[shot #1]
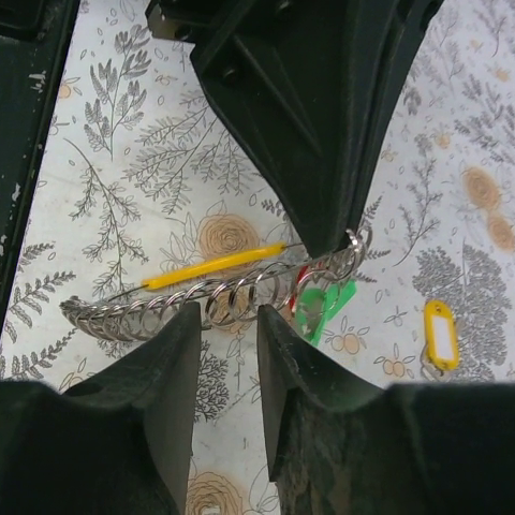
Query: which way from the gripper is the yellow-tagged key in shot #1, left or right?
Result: right
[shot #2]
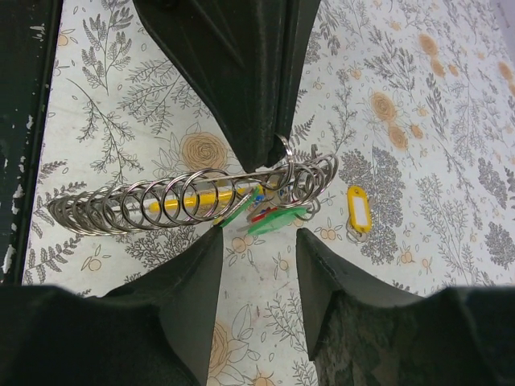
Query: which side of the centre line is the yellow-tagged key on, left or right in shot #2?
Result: right
